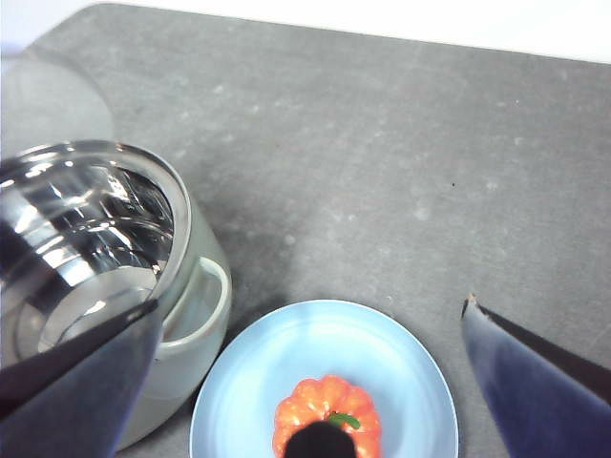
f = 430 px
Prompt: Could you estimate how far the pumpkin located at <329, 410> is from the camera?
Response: 29.4 cm

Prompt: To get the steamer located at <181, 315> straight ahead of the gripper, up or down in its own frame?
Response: down

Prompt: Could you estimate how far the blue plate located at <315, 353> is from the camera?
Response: 38.1 cm

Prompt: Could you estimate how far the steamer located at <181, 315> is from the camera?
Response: 29.3 cm

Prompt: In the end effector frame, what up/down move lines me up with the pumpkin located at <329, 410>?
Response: 15.0 cm down

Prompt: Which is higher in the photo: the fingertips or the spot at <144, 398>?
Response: the fingertips

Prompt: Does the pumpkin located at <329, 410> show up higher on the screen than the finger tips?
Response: no

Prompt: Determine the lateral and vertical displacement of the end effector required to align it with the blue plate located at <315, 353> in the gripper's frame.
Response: 0.3 cm right and 16.9 cm down

